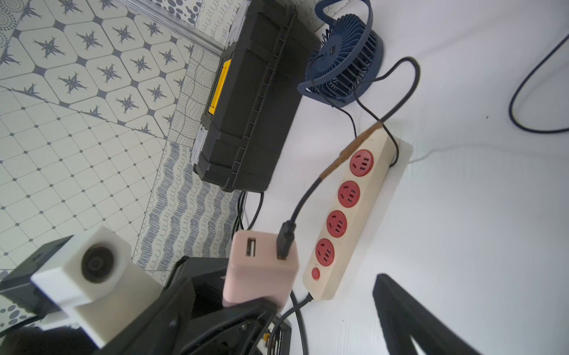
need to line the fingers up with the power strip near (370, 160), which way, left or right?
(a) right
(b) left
(a) right
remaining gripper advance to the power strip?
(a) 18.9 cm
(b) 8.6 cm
(a) 18.9 cm
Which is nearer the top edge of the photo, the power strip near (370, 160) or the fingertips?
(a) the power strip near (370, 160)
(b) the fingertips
(a) the power strip near (370, 160)
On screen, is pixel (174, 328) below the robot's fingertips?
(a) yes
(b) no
(a) yes
